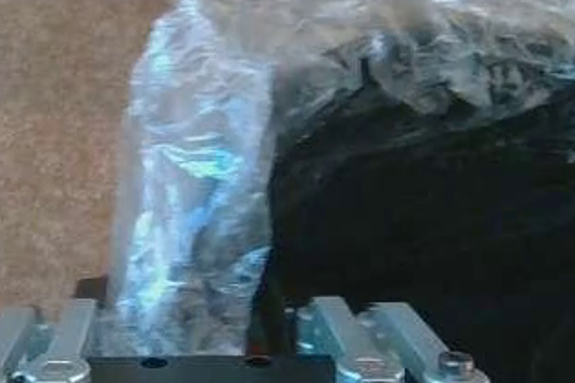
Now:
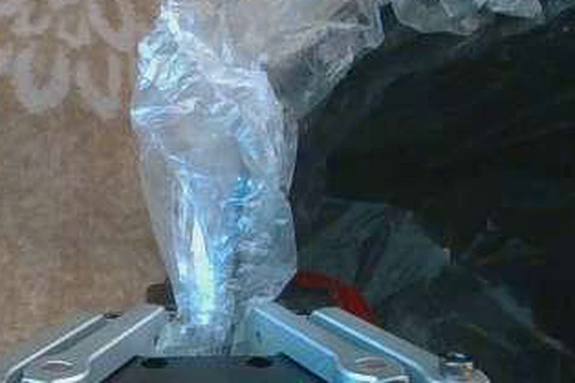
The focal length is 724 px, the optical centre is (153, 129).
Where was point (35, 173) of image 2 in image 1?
[109, 50]
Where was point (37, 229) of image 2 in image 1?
[110, 101]
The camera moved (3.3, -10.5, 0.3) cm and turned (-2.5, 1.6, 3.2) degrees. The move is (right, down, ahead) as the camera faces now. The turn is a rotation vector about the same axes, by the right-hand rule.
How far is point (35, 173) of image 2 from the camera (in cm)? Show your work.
In image 1: (109, 50)
Lens distortion: small
Corrected for the turn = (109, 50) rotated by (2.5, -1.6, -3.2) degrees = (83, 21)
Disparity in y = 21 - 173 = -152 px
Pixels from centre = 21 - 129 = -108 px
Depth = (focal length · move down - pixels from centre · move ahead) / disparity = (724 · (-10.5) - (-108) · 0.3) / (-152) = (-7602 - (-32.4)) / (-152) = -7569.6 / (-152) = 49.8 cm
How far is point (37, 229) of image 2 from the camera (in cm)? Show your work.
In image 1: (110, 101)
Lens distortion: small
Corrected for the turn = (110, 101) rotated by (2.5, -1.6, -3.2) degrees = (87, 72)
Disparity in y = 72 - 229 = -157 px
Pixels from centre = 72 - 129 = -57 px
Depth = (focal length · move down - pixels from centre · move ahead) / disparity = (724 · (-10.5) - (-57) · 0.3) / (-157) = (-7602 - (-17.1)) / (-157) = -7584.9 / (-157) = 48.3 cm
